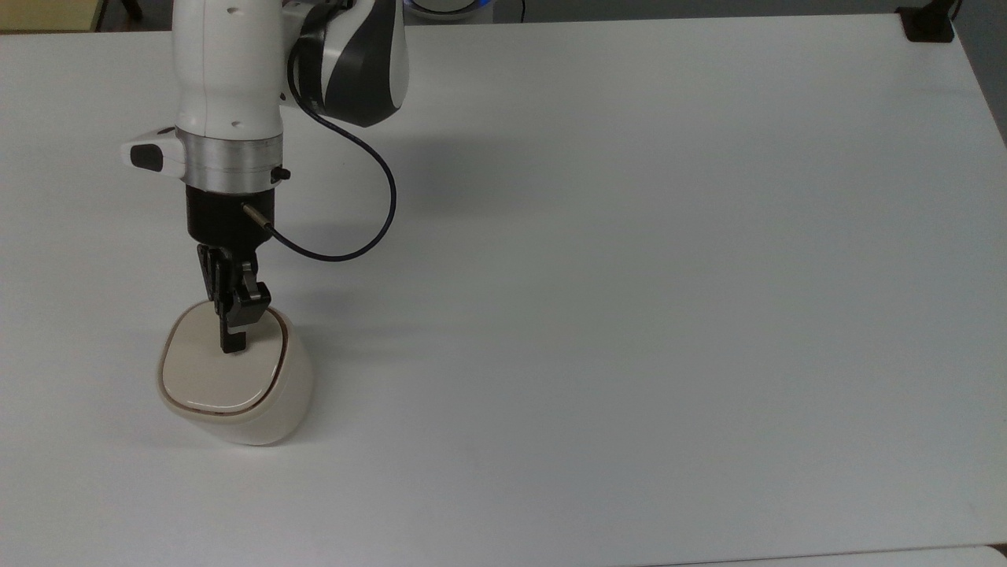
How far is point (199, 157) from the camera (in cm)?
57.9
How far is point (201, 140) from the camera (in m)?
0.572
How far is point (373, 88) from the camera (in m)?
0.627
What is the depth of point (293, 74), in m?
0.625
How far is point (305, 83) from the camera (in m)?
0.628
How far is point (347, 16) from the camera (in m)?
0.624
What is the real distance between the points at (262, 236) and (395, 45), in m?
0.211
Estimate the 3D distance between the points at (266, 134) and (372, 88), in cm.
10.3
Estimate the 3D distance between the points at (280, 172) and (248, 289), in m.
0.110
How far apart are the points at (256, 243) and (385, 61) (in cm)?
20.1
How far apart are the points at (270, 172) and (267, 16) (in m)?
0.128
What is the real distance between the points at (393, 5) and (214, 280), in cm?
30.7
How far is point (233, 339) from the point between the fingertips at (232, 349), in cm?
2.5
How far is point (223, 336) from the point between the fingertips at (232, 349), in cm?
2.5
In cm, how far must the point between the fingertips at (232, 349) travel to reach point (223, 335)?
2.5
